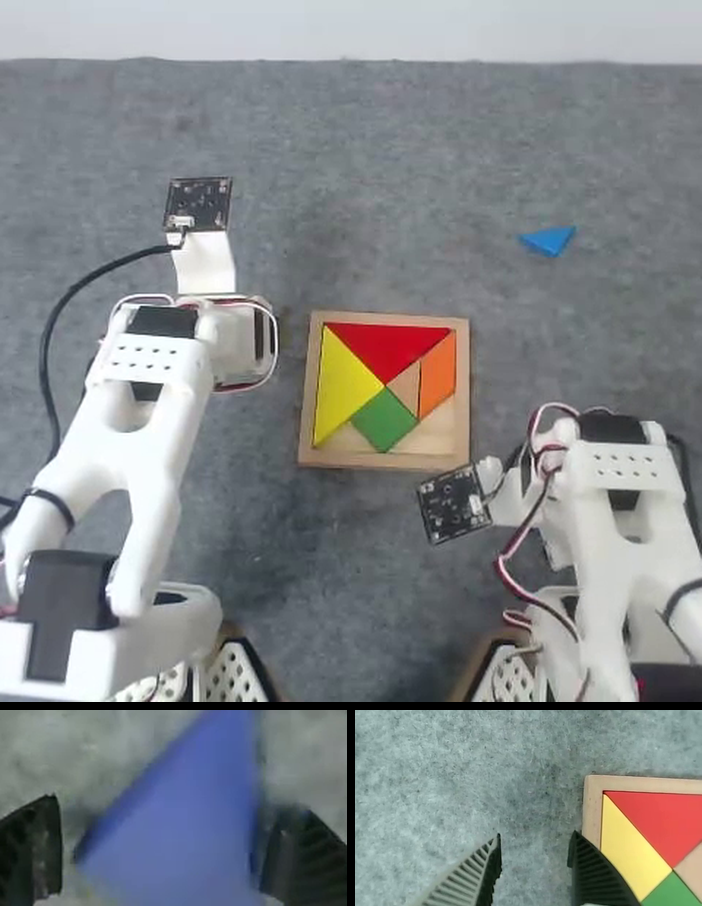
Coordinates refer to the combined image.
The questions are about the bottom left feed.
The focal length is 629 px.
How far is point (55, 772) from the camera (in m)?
0.122
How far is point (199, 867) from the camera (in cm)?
12.3
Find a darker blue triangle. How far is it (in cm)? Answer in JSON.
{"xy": [189, 824], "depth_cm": 11.9}
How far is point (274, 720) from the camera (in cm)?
11.3
